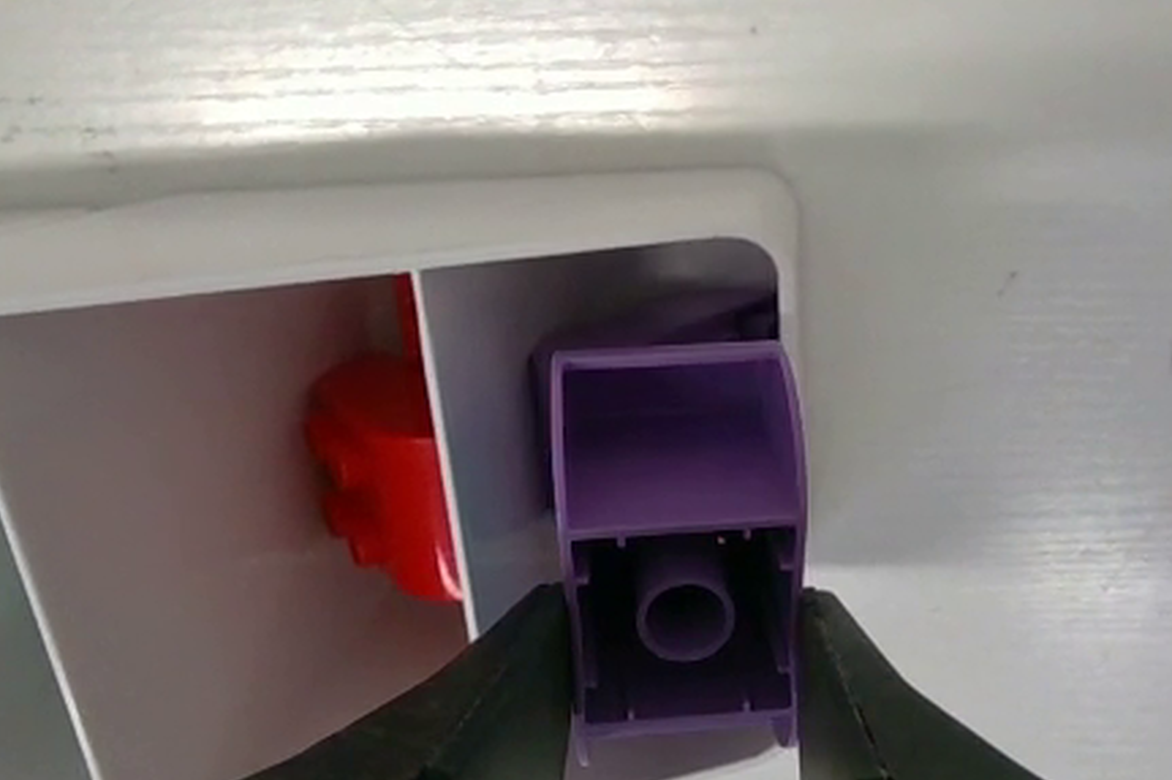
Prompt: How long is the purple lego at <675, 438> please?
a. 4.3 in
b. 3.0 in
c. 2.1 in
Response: c. 2.1 in

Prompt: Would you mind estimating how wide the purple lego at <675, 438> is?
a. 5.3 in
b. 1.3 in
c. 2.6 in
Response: b. 1.3 in

